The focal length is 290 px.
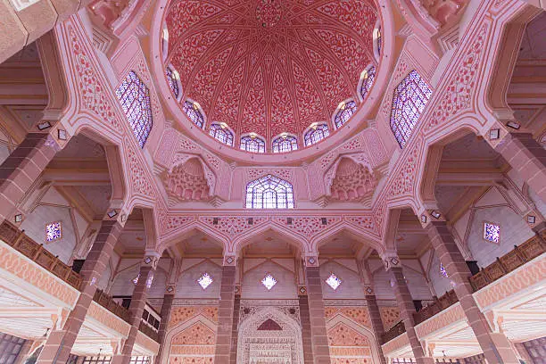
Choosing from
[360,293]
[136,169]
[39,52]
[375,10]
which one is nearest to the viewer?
[39,52]

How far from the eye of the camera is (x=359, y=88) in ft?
49.5

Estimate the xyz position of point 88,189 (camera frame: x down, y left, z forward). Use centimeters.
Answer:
(31, 760, 1197)

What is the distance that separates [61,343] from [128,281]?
336 inches

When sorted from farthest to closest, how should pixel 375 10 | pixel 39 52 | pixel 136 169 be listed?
pixel 375 10, pixel 136 169, pixel 39 52

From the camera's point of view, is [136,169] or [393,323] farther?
[393,323]

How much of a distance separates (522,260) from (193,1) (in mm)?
16621

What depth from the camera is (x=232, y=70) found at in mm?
17422

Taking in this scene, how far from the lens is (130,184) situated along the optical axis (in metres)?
10.2

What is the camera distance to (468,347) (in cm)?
1105

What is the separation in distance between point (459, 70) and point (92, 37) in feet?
33.0

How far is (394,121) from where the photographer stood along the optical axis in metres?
11.9

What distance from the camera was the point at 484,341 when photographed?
6.84 metres

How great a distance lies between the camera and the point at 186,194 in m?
13.5

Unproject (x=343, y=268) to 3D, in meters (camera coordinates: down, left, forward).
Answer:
(4.76, -3.92, 16.05)

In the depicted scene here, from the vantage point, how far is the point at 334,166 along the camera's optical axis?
1392 centimetres

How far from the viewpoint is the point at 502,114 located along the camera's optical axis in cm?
688

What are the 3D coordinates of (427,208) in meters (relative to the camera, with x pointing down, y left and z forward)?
(0.87, -5.12, 9.60)

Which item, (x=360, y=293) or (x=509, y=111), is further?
(x=360, y=293)

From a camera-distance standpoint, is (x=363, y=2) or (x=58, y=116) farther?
(x=363, y=2)

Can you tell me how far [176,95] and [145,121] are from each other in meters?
3.44

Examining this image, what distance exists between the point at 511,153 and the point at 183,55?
14.3 meters

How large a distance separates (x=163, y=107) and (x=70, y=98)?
579 centimetres
